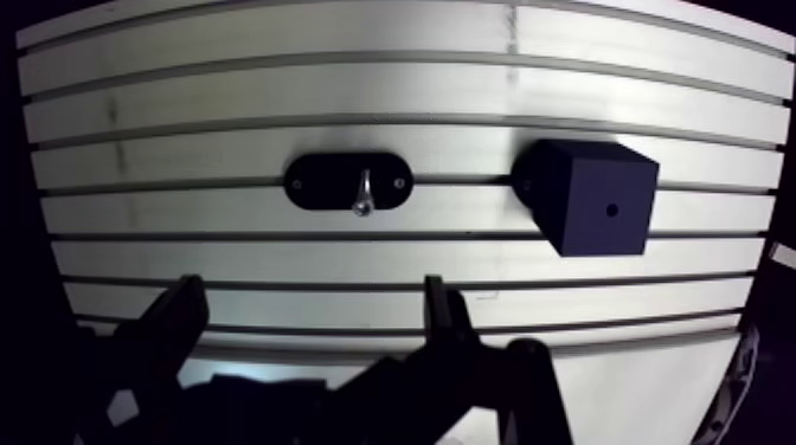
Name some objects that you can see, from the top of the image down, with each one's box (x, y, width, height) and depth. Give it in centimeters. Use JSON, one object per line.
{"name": "dark blue box", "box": [512, 140, 147, 117], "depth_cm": 30.0}
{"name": "black plate with hook", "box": [283, 151, 130, 60], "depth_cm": 35.4}

